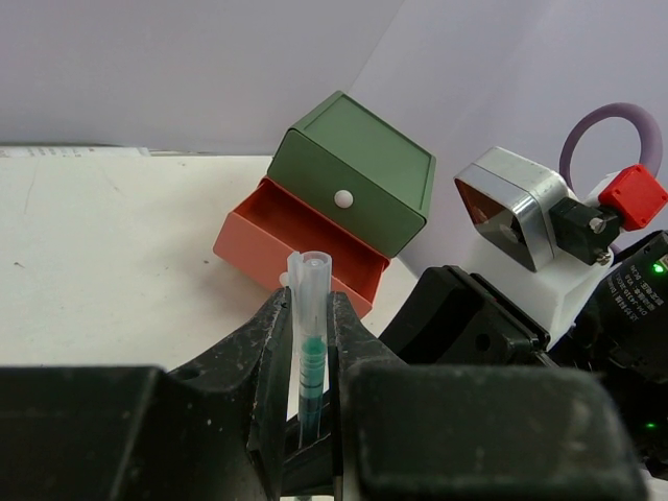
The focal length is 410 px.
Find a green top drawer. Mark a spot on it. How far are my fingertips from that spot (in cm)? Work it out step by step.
Where the fingertips would meet: pixel (311, 300), depth ≈ 14.9 cm
Green top drawer: pixel (339, 148), depth ≈ 47.2 cm
Forward = object depth − fingertip depth = 47.2 − 14.9 = 32.3 cm
Right of the fingertips ≈ 2.1 cm
Down from the fingertips ≈ -13.8 cm
Distance = √(forward² + right² + down²) = √(32.3² + 2.1² + (-13.8)²) = 35.2 cm
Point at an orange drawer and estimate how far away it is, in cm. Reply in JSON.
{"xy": [290, 223], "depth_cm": 56.9}
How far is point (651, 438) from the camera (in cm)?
21.6
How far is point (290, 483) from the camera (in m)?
0.172
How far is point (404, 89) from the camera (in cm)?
81.0
